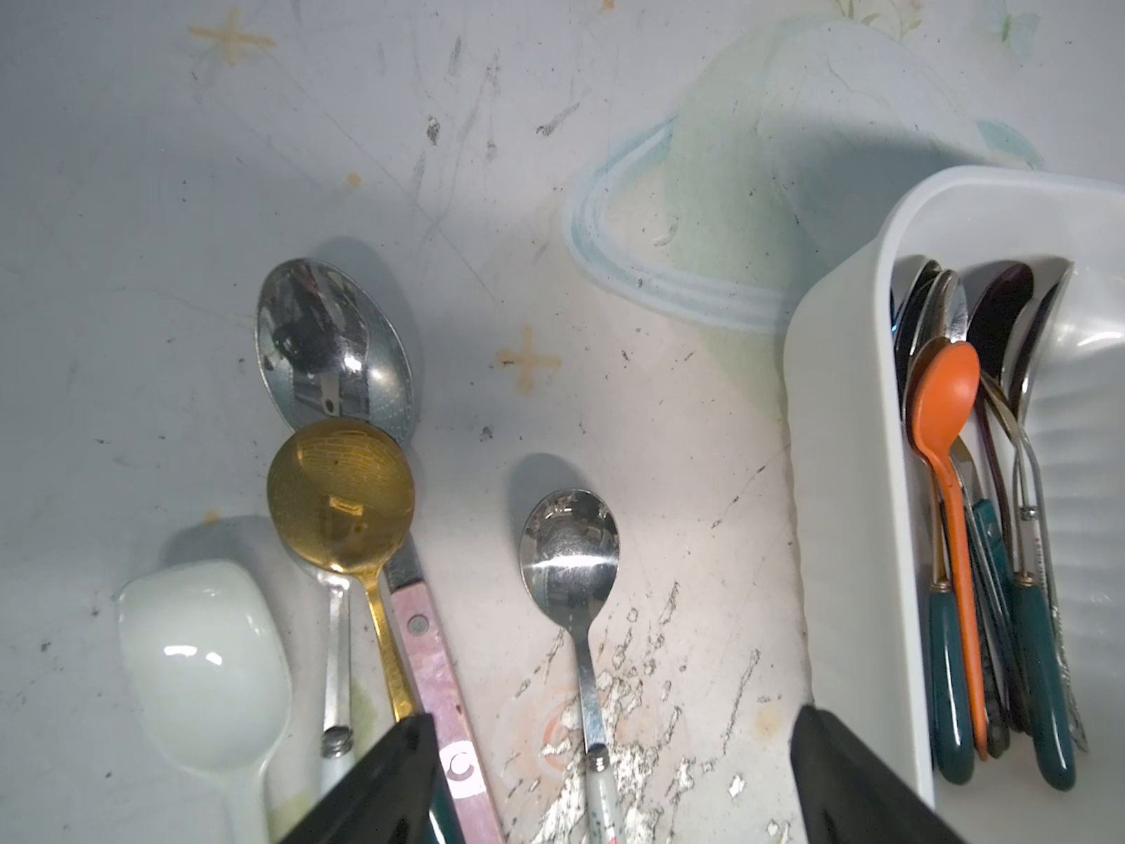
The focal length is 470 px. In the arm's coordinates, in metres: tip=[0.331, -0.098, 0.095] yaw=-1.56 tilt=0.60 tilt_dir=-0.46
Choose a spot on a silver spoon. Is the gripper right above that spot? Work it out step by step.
Silver spoon: pixel (570, 537)
Going straight down, the gripper lands at: (553, 613)
Error right in the picture ≈ 0.003 m
Error up in the picture ≈ 0.025 m
Picture right, in the arm's axes = (cos(yaw), sin(yaw)) = (cos(-1.56), sin(-1.56)) = (0.011, -1.000)
Picture up, in the arm's axes = (-sin(yaw), cos(yaw)) = (1.000, 0.011)
Move = error right × picture right + error up × picture up = 0.003 × (0.011, -1.000) + 0.025 × (1.000, 0.011) = (0.025, -0.003) m
Goal = tip + move = (0.331, -0.098) + (0.025, -0.003) = (0.356, -0.101) m
Length of the move = √(0.025² + (-0.003)²) = 0.025 m
Lined up (within 0.02 m)? 0.025 ≥ 0.02, so no
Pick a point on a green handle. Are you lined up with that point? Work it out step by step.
Green handle: pixel (1048, 719)
Going straight down, the gripper lands at: (553, 613)
Error right in the picture ≈ 0.215 m
Error up in the picture ≈ -0.056 m
Picture right, in the arm's axes = (cos(yaw), sin(yaw)) = (cos(-1.56), sin(-1.56)) = (0.011, -1.000)
Picture up, in the arm's axes = (-sin(yaw), cos(yaw)) = (1.000, 0.011)
Move = error right × picture right + error up × picture up = 0.215 × (0.011, -1.000) + (-0.056) × (1.000, 0.011) = (-0.054, -0.216) m
Goal = tip + move = (0.331, -0.098) + (-0.054, -0.216) = (0.277, -0.314) m
Length of the move = √((-0.054)² + (-0.216)²) = 0.223 m
Lined up (within 0.02 m)? 0.223 ≥ 0.02, so no
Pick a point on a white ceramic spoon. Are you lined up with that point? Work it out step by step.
White ceramic spoon: pixel (204, 660)
Going straight down, the gripper lands at: (553, 613)
Error right in the picture ≈ -0.102 m
Error up in the picture ≈ -0.004 m
Picture right, in the arm's axes = (cos(yaw), sin(yaw)) = (cos(-1.56), sin(-1.56)) = (0.011, -1.000)
Picture up, in the arm's axes = (-sin(yaw), cos(yaw)) = (1.000, 0.011)
Move = error right × picture right + error up × picture up = -0.102 × (0.011, -1.000) + (-0.004) × (1.000, 0.011) = (-0.005, 0.102) m
Goal = tip + move = (0.331, -0.098) + (-0.005, 0.102) = (0.326, 0.004) m
Length of the move = √((-0.005)² + 0.102²) = 0.102 m
Lined up (within 0.02 m)? 0.102 ≥ 0.02, so no
